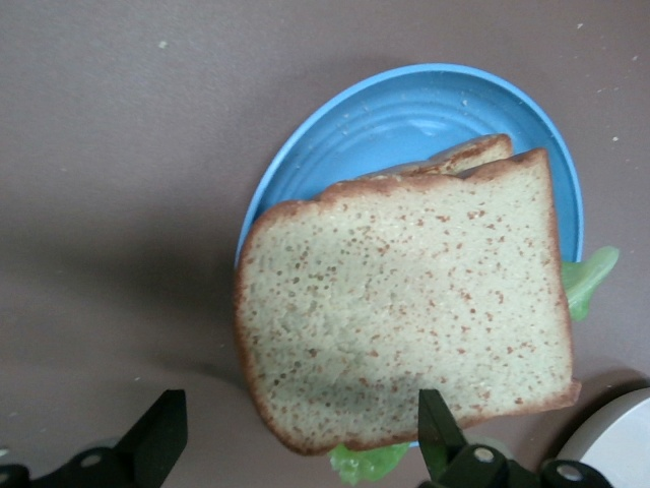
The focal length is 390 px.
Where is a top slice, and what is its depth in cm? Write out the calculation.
Pixel: (406, 325)
Endpoints: (236, 337), (560, 264)
Span in pixels = sqrt((560 - 236)^2 + (337 - 264)^2) = 332 px
True span ≈ 14.0 cm
Distance from the camera = focal length * true span / span in pixels = 390 * 14.0 / 332 = 16.4 cm
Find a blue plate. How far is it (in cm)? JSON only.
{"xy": [406, 112], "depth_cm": 19.2}
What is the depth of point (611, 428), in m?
0.288
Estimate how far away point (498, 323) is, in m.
0.167
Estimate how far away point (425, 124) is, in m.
0.199
